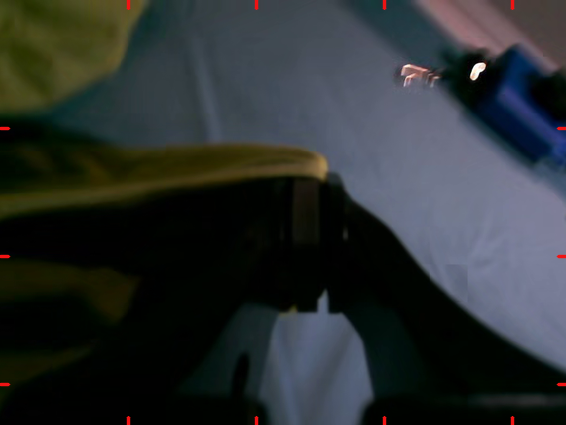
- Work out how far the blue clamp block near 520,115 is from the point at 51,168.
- Best guess: 0.406 metres.
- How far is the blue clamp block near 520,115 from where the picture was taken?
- 0.315 metres or so.
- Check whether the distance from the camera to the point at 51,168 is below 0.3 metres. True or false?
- true
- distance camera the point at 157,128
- Depth: 0.239 metres.
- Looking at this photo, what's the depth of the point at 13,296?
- Close to 0.178 metres.
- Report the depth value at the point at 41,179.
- I'd estimate 0.199 metres.
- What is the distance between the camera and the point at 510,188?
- Looks like 0.324 metres.
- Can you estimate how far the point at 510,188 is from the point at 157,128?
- About 0.345 metres.
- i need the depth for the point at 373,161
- Depth: 0.283 metres.
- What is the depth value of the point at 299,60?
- The point at 299,60 sits about 0.295 metres away.
